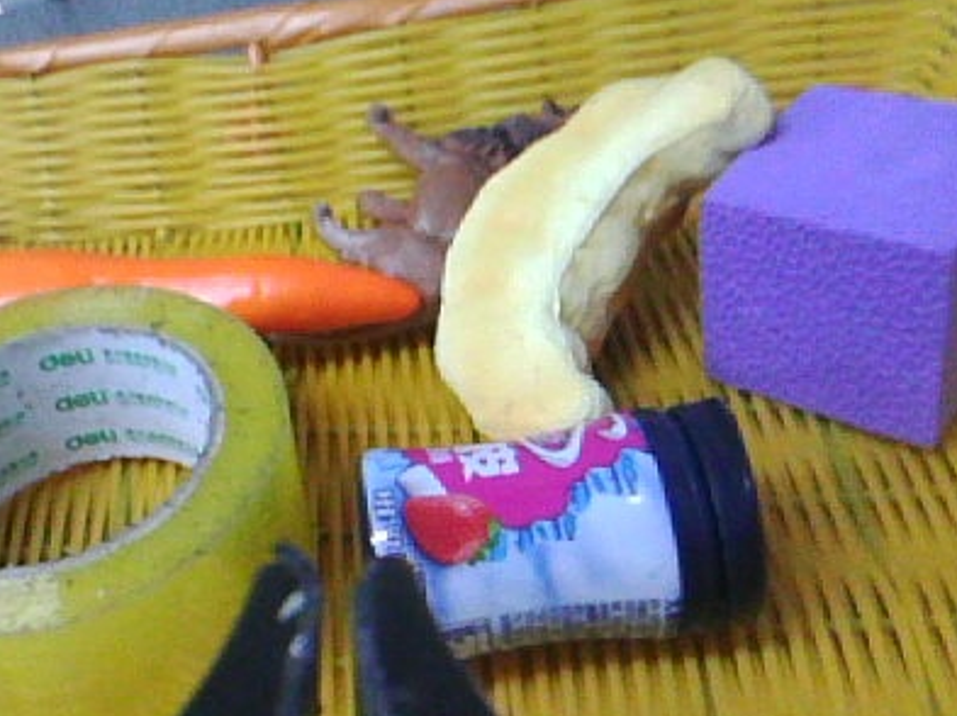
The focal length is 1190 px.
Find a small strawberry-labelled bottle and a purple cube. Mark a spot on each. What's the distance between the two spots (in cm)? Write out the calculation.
Small strawberry-labelled bottle: at (568, 524), depth ≈ 24.0 cm
Purple cube: at (868, 249), depth ≈ 26.7 cm
Offset across the image ≈ 9.2 cm
Depth offset = 26.7 - 24.0 = 2.7 cm
Straight-line distance = √(offset across the image² + depth offset²) = √(9.2² + 2.7²) = 9.6 cm
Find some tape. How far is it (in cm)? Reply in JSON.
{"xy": [54, 519], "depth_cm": 32.2}
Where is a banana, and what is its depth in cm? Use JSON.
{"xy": [578, 239], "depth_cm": 31.0}
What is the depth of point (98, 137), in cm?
41.4
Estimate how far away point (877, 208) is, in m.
0.27
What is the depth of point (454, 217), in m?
0.35
